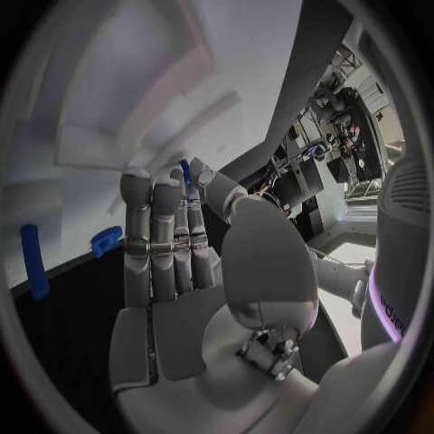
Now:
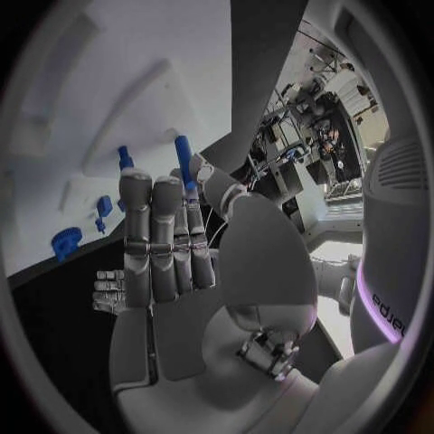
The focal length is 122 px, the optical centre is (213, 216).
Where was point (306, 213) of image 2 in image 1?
[325, 212]
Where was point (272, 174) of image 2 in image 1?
[293, 171]
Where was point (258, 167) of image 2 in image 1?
[278, 164]
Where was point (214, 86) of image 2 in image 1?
[263, 108]
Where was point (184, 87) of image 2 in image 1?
[242, 110]
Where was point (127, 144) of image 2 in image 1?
[186, 154]
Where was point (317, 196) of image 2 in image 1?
[338, 195]
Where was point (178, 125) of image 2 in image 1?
[228, 138]
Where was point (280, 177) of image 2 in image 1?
[301, 175]
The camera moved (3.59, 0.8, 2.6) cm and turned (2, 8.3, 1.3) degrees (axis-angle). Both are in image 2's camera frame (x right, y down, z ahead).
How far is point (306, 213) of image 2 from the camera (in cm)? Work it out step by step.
In image 1: (325, 212)
Lens distortion: too large to triangulate
Depth by eye ≈ 301.6 cm
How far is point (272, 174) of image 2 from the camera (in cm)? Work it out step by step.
In image 1: (293, 171)
Lens distortion: too large to triangulate
Depth by eye ≈ 118.5 cm
